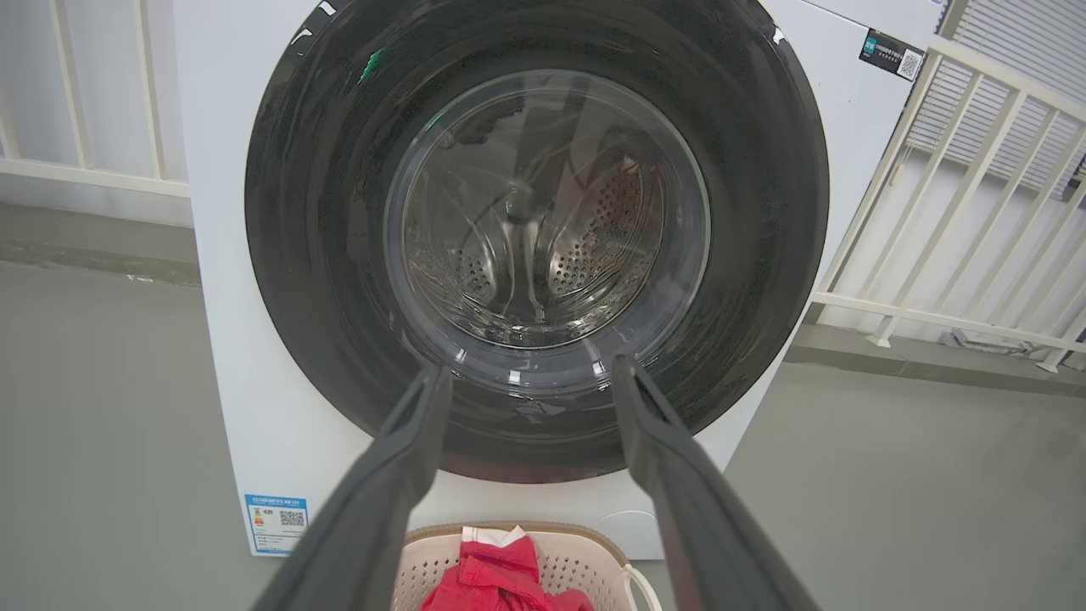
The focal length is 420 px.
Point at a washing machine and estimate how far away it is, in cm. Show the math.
Location: (526, 187)
Edge pixels: (203, 279), (818, 279)
Span in the image = 818 - 203 = 615 px
Physical span: about 51.3 cm
Depth = focal length * physical span / span in the image = 420 * 51.3 / 615 = 35.0 cm
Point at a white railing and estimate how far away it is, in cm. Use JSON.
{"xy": [81, 172], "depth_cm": 88.1}
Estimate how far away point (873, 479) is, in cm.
82.7
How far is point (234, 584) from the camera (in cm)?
45.9
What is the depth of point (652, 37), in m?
0.272
